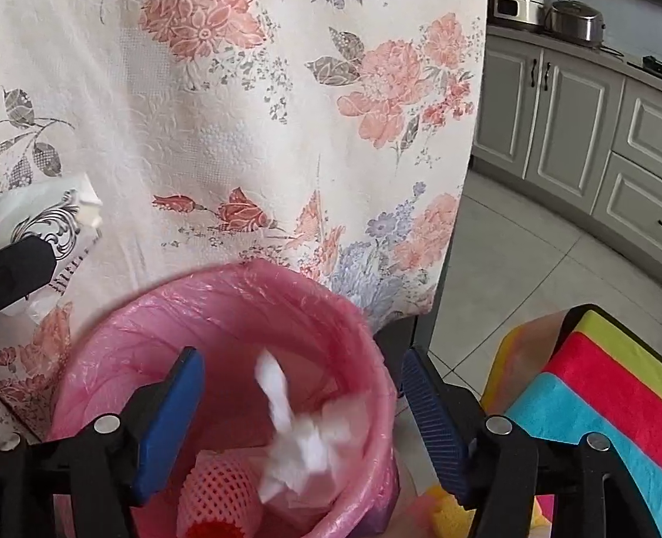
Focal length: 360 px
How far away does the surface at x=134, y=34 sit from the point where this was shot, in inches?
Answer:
6.8 inches
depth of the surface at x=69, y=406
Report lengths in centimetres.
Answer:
19.9 centimetres
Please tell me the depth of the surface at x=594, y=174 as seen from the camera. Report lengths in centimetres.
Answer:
120.4 centimetres
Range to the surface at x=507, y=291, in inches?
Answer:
46.8 inches
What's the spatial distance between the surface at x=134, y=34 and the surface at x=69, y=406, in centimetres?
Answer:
26.4 centimetres
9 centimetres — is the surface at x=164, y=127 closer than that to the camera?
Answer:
No
